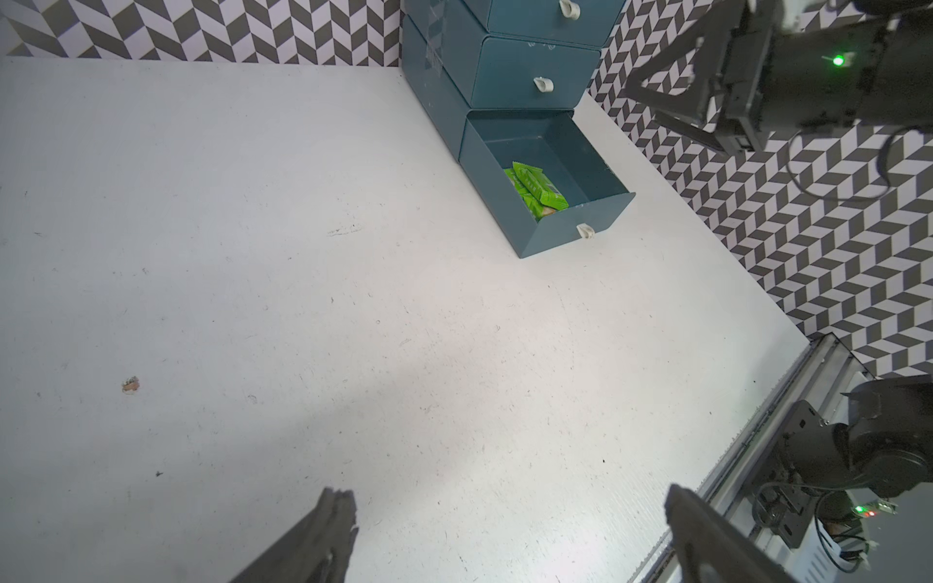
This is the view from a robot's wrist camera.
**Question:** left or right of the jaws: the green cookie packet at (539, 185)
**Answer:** My answer: right.

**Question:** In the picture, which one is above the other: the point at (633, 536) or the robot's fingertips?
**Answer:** In the picture, the robot's fingertips are above the point at (633, 536).

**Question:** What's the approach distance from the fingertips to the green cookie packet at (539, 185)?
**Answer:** 0.423 metres more.

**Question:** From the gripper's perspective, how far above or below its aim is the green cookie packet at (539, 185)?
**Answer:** I'd say 0.028 metres up.

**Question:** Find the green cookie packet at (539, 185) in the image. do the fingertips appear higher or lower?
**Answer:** In the image, the fingertips appear lower than the green cookie packet at (539, 185).

